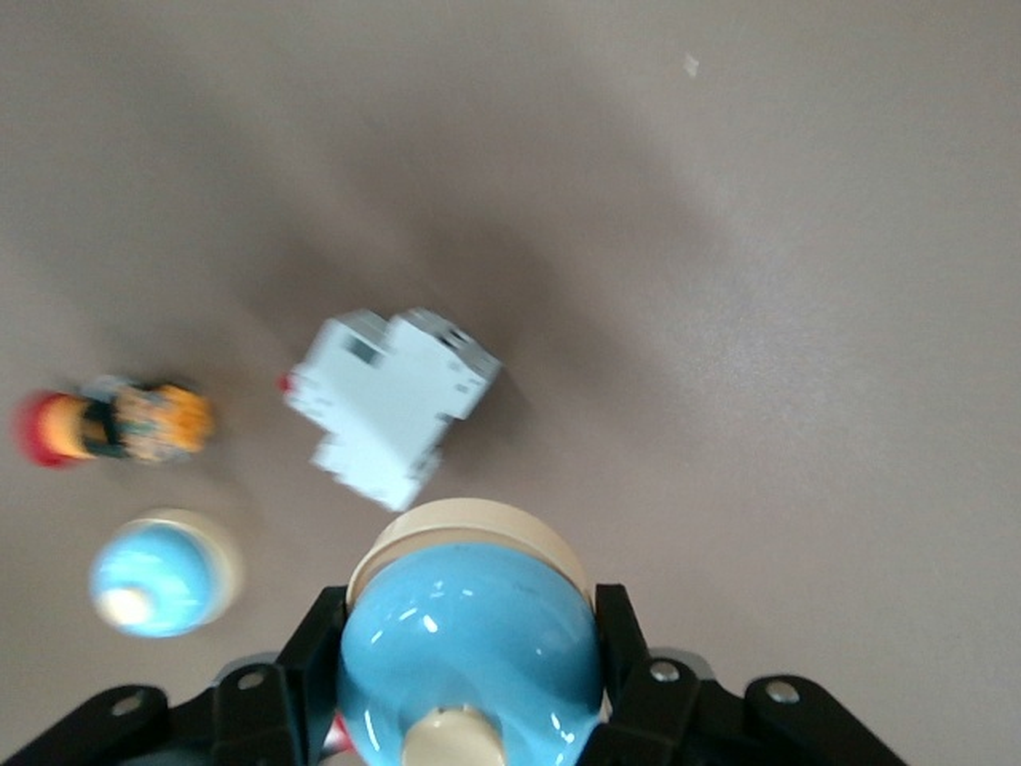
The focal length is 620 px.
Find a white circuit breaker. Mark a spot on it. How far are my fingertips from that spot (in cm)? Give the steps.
Where the fingertips would meet: pixel (473, 610), depth ≈ 16.4 cm
White circuit breaker: pixel (385, 383), depth ≈ 25.3 cm
Ahead = object depth - fingertip depth = 25.3 - 16.4 = 8.9 cm
Right of the fingertips ≈ -4.2 cm
Down from the fingertips ≈ -6.0 cm
Straight-line distance = √(ahead² + right² + down²) = √(8.9² + (-4.2)² + (-6.0)²) = 11.5 cm
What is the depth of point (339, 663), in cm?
13.2
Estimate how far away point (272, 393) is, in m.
0.30
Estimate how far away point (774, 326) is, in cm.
25.5
